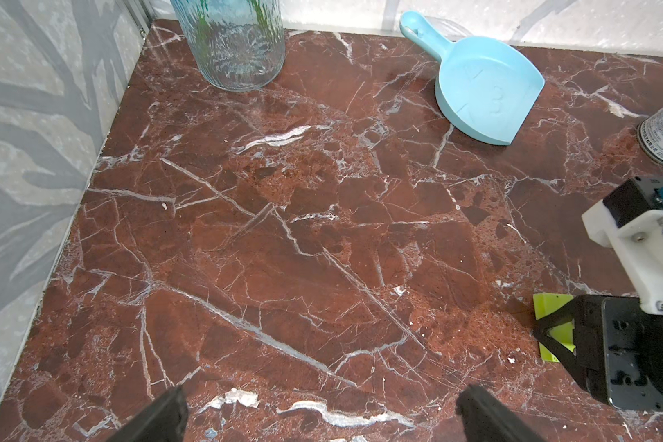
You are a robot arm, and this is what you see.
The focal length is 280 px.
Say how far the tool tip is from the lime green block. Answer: 28.6 centimetres
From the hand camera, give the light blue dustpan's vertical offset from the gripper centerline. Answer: 10.3 centimetres up
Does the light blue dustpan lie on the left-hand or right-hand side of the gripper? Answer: right
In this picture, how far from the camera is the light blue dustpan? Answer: 38.0 centimetres
